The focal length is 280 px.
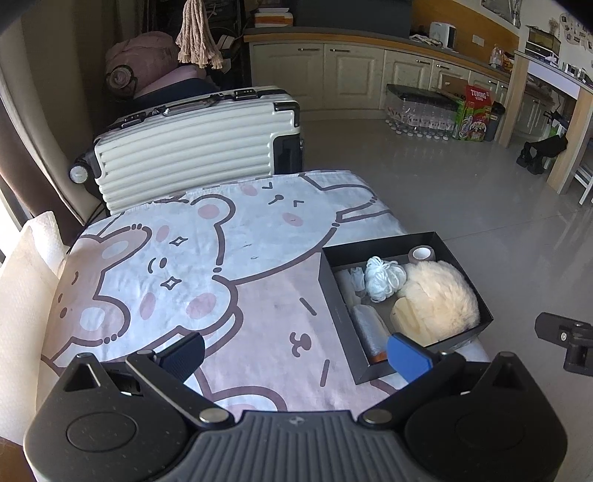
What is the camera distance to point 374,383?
0.320 meters

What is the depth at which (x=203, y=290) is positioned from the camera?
417mm

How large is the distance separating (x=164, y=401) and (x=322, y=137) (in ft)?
4.387

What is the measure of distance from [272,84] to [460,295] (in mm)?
1308

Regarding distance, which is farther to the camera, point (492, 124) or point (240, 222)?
point (492, 124)

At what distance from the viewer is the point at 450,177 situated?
3.305ft

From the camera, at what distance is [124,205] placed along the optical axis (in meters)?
0.555

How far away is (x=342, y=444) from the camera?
0.168 ft

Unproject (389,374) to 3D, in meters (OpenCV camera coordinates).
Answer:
(0.121, 0.133, 0.324)

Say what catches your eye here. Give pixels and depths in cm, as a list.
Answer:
- cartoon bear cloth (193, 260): 46.0 cm
- white ribbed suitcase (193, 148): 51.9 cm

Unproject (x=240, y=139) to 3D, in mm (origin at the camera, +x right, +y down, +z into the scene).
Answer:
(-118, -281, 539)

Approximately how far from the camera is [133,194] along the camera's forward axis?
21.42 inches

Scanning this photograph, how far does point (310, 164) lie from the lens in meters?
1.030

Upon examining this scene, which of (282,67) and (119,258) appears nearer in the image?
(119,258)

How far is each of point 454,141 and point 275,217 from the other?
1.414m

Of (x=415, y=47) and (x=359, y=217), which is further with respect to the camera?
(x=415, y=47)

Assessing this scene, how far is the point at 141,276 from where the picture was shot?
0.437 meters

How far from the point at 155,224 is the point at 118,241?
0.093m
